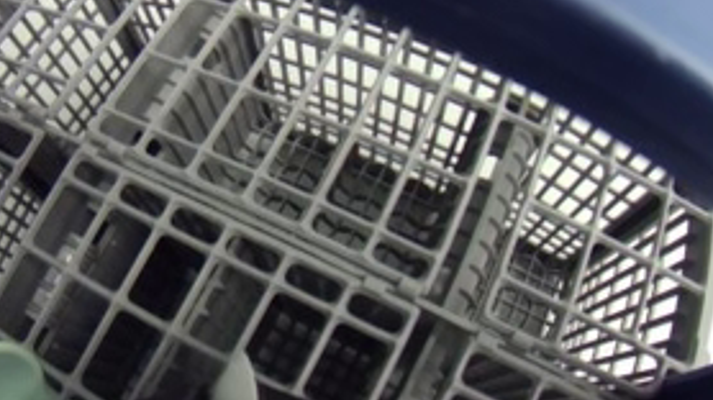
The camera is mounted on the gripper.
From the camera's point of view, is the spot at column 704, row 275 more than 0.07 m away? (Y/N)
Y

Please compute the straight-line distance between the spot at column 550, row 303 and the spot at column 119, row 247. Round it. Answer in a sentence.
The distance is about 0.10 m.

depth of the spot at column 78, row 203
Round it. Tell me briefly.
0.13 m.

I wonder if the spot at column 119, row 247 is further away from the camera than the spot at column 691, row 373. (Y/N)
Y

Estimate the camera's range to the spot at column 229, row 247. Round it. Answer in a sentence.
That's 0.12 m.

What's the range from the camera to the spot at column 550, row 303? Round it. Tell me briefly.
0.12 m from the camera.

